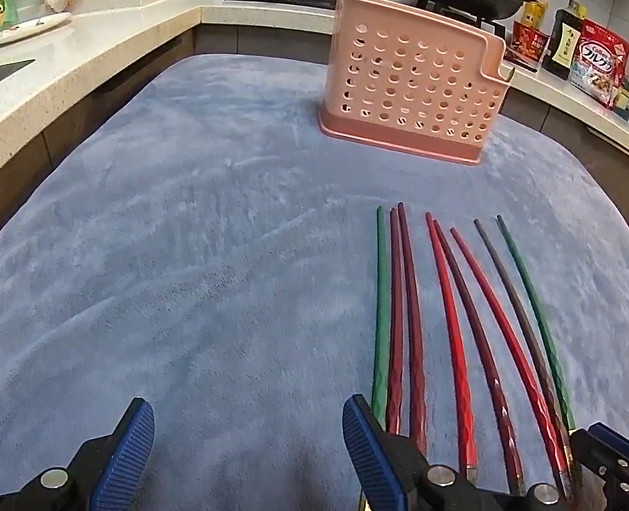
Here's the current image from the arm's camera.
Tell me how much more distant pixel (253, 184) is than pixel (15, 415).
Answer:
15.7 cm
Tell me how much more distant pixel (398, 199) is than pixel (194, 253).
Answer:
8.4 cm
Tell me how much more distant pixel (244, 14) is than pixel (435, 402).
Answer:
46.2 cm
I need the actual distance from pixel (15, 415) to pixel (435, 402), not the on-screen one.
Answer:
22.3 cm
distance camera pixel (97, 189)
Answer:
26.1 cm
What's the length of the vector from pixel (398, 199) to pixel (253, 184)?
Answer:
11.9 cm
